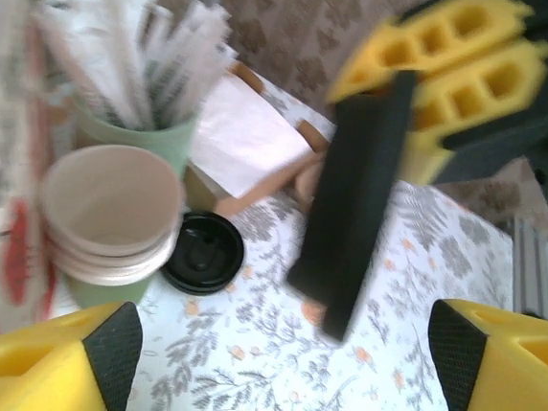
If each half of the frame held a separate inventory, which half's inventory, left or right, would be missing the green cup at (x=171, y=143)?
[1] right
[2] left
Answer: 1
If the image were displayed upside down on a monitor, which of the lid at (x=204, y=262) or the green cup would a viewer see further down the screen?
[1] the lid
[2] the green cup
Answer: 2
Is the lid in the direction the gripper goes when it moves left in the camera image?
[1] no
[2] yes
Answer: 2
The green cup would fall on which page of a book spread, right or left, if the image is printed mirrored?
[1] right
[2] left
Answer: 1
If a wipe transition reveals the image starting from the left edge, is the gripper revealed after or before the lid?
[1] after
[2] before
Answer: 1
